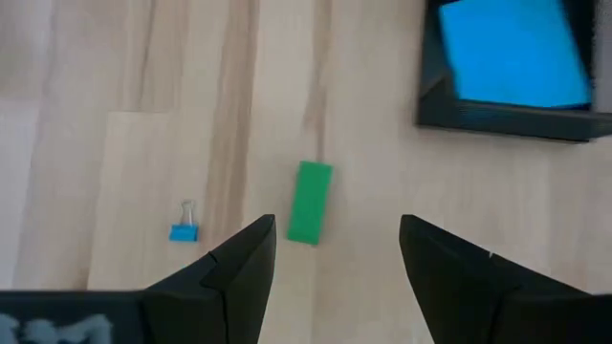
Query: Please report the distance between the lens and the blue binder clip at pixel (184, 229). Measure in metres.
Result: ~0.191 m
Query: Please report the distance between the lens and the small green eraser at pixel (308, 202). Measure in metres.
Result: ~0.185 m
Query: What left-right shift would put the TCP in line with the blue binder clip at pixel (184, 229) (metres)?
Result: left: 0.087 m
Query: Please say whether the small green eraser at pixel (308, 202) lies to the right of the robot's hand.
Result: no
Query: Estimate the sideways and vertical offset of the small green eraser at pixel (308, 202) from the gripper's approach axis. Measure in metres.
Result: left: 0.010 m, then down: 0.026 m
